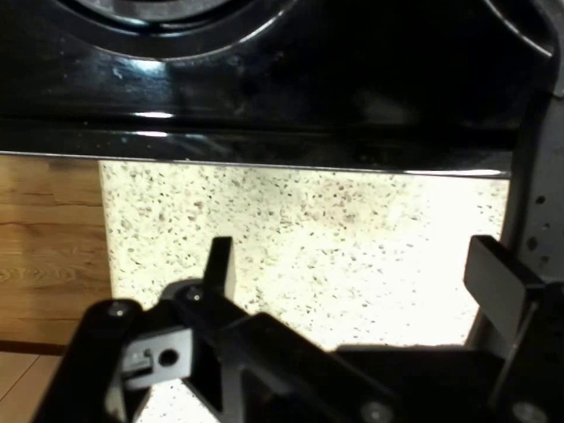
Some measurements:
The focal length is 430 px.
| farther item, the spot at (300,188) vs the spot at (79,17) | spot at (300,188) |
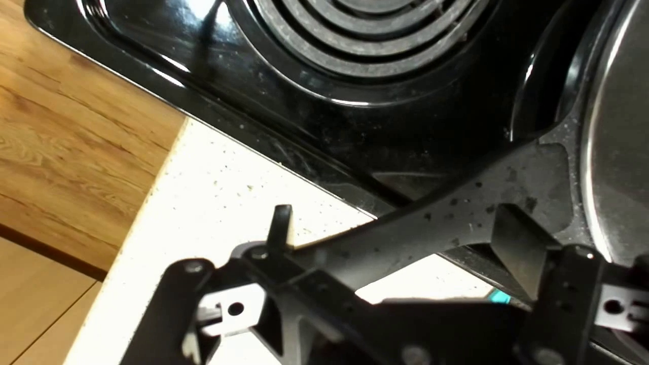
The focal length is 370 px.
| farther item, the speckled tabletop @ (227,188) vs the spot at (418,192) | speckled tabletop @ (227,188) |
